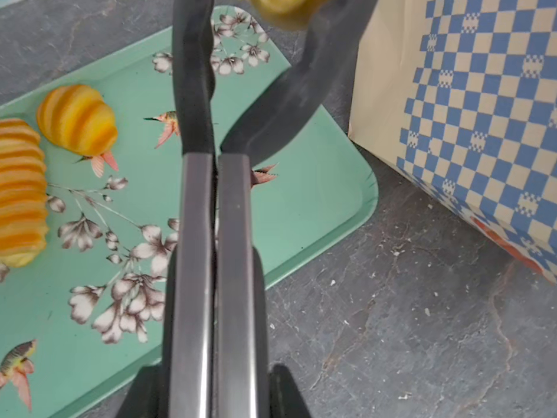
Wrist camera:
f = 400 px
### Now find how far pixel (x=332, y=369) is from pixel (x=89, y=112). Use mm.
approx. 329 millimetres

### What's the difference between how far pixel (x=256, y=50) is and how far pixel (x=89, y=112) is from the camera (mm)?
approx. 103 millimetres

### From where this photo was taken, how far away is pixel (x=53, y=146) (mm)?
approx. 400 millimetres

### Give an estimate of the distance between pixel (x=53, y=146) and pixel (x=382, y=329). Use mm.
approx. 379 millimetres

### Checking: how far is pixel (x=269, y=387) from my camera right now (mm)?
approx. 79 millimetres

